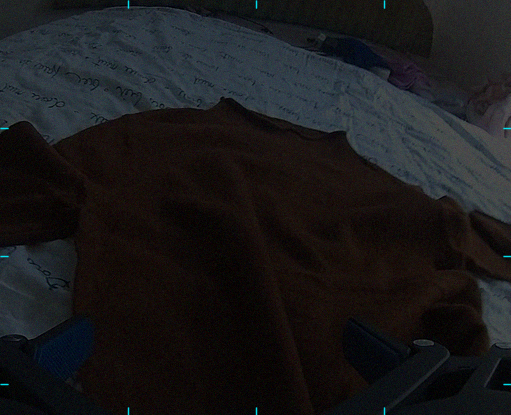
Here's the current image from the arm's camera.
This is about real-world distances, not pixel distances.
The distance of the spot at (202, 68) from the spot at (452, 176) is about 436 millimeters.
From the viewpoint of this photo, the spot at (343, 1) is 1488 millimeters away.
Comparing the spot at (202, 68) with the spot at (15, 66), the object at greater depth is the spot at (202, 68).
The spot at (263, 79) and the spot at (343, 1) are 1197 millimeters apart.
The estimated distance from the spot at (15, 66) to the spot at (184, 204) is 325 millimeters.
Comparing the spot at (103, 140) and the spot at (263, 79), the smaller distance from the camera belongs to the spot at (103, 140).
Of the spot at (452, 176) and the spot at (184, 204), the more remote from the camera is the spot at (452, 176).
